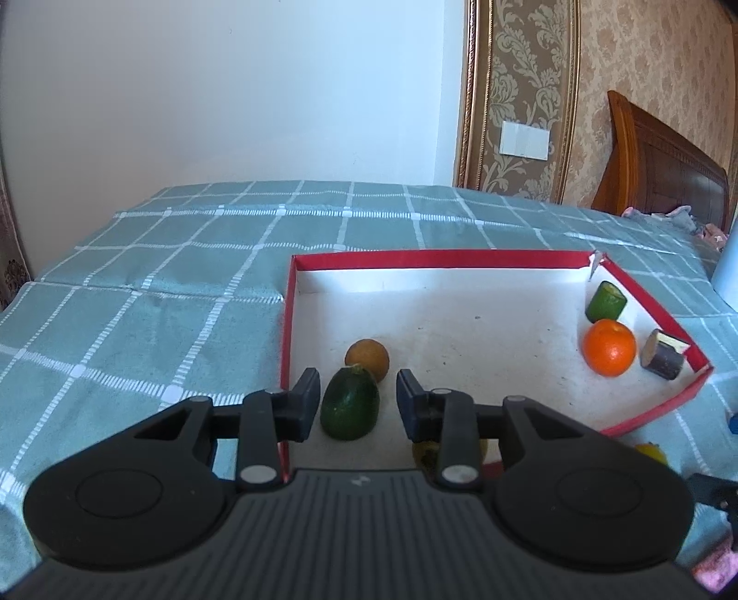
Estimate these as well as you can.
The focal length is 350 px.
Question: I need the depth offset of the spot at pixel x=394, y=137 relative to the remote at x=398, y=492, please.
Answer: I can't spot any remote.

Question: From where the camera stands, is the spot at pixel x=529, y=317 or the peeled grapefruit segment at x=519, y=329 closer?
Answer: This image doesn't seem to have a peeled grapefruit segment in it.

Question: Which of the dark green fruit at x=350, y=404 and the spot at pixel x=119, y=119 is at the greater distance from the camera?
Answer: The spot at pixel x=119, y=119

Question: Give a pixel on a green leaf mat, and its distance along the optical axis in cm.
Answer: There isn't a green leaf mat in this view.

